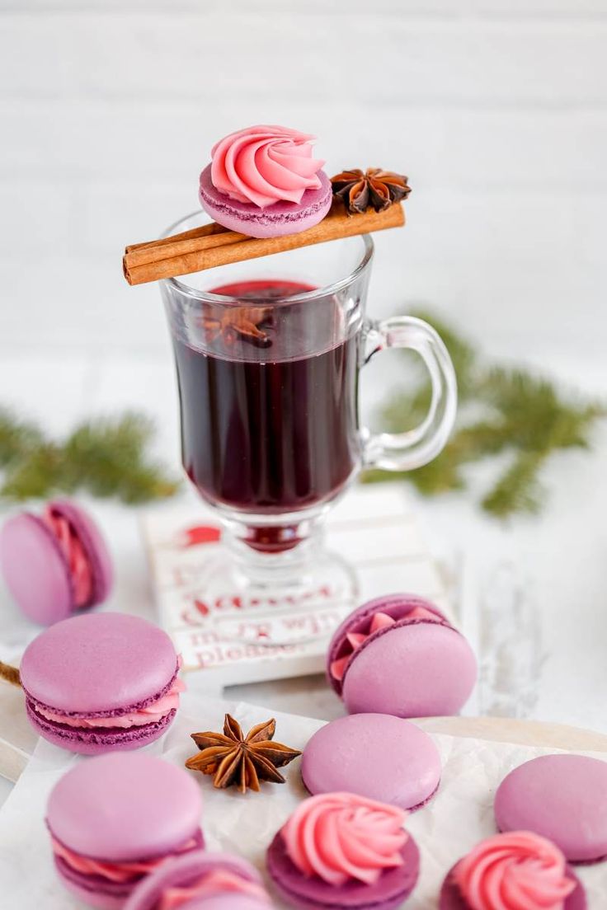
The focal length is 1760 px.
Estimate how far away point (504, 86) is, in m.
0.82
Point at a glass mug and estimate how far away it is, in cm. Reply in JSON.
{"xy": [289, 404], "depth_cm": 61.0}
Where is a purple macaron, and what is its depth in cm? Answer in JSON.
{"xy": [102, 682], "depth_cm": 56.1}
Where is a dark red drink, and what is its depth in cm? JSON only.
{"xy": [270, 401], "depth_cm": 60.8}
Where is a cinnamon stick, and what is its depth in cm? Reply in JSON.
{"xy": [243, 246], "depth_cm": 59.0}
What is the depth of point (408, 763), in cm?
55.3
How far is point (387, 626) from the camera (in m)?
0.60
